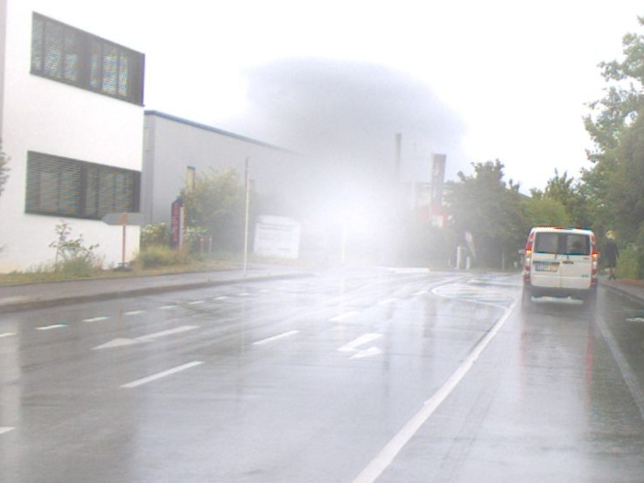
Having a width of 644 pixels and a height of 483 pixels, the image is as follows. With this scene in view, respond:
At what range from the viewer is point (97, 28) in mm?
46729

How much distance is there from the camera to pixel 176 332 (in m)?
22.9

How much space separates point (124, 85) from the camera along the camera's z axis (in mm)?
49017

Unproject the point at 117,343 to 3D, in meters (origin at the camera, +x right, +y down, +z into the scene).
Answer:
(-2.66, 1.29, 20.14)

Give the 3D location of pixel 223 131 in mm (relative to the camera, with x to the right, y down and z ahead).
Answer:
(-4748, -5101, 73482)

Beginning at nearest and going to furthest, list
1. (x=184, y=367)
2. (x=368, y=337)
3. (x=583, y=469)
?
(x=583, y=469), (x=184, y=367), (x=368, y=337)

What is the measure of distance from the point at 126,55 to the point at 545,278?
63.3 ft

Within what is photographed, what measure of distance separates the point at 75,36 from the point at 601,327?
19.1 metres

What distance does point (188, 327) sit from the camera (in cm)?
2338

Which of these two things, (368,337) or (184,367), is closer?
(184,367)

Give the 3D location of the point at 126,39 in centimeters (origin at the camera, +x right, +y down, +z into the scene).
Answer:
(-618, -616, 4873)

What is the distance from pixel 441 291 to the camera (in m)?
40.9

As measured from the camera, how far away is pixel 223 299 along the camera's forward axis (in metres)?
32.3

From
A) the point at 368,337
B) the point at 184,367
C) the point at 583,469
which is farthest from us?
the point at 368,337

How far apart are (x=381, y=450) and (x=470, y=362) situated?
8346 millimetres

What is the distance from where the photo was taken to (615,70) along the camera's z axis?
241ft

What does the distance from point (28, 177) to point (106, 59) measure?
6094 millimetres

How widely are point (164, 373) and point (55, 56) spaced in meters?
29.8

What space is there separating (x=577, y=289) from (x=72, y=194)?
690 inches

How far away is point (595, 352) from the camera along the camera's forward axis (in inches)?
1378

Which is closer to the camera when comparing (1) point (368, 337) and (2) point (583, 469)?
(2) point (583, 469)

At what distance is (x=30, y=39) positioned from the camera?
4278cm
